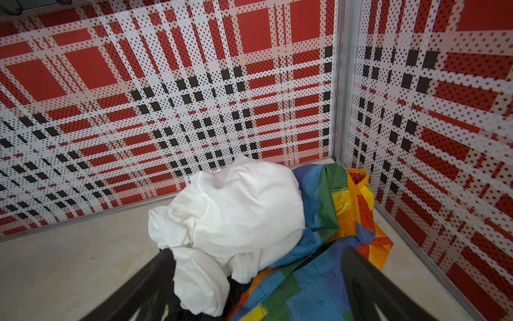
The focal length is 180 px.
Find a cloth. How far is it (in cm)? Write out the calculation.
Location: (228, 226)
Endpoints: (190, 183), (261, 269)
Span in pixels = √((261 - 190)² + (269 - 183)²) = 112 px
True span ≈ 16.3 cm
Depth = focal length · true span / span in pixels = 180 · 16.3 / 112 = 26.2 cm
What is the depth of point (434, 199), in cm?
30.3
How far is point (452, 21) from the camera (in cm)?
22.7
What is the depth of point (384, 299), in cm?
6.2
